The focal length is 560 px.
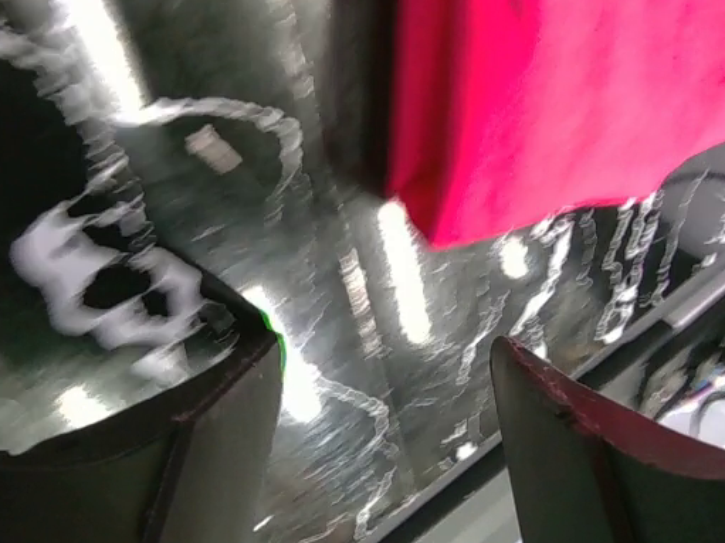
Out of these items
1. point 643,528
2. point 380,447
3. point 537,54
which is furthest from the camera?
point 380,447

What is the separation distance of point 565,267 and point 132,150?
0.173 m

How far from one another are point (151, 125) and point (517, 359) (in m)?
0.091

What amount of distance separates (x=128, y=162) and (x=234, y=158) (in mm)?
21

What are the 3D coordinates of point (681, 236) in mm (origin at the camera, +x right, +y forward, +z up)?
(162, 272, 18)

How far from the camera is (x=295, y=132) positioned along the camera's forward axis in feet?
0.403

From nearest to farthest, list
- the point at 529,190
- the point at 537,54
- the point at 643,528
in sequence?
the point at 643,528 → the point at 537,54 → the point at 529,190

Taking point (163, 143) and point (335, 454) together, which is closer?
point (163, 143)

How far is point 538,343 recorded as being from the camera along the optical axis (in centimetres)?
24.5

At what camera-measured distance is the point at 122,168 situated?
10.7 centimetres

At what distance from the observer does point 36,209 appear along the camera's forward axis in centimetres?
10.2

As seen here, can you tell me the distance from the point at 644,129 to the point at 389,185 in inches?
2.72

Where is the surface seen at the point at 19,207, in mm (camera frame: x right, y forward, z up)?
(-61, 101, 11)

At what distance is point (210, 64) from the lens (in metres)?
0.105

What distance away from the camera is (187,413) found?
0.092 metres

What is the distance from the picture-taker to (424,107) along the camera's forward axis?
0.122 meters

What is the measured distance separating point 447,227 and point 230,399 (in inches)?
2.35

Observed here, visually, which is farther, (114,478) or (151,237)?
(151,237)

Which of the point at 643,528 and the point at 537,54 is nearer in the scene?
the point at 643,528

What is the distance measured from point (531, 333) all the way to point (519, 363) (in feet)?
0.393

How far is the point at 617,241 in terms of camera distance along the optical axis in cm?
23.6

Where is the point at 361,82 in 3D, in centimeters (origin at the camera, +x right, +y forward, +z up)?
(0.0, 12.5, 4.2)

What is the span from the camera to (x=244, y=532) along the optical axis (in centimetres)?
12.0
